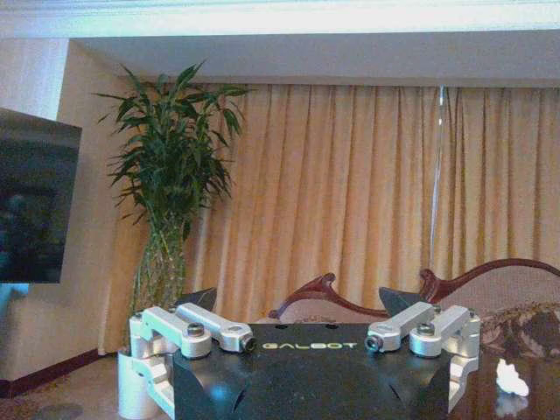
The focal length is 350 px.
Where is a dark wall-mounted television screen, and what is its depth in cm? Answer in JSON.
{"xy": [35, 205], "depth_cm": 191.7}
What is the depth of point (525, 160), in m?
2.469
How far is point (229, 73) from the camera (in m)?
2.590
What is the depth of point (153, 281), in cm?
210.0
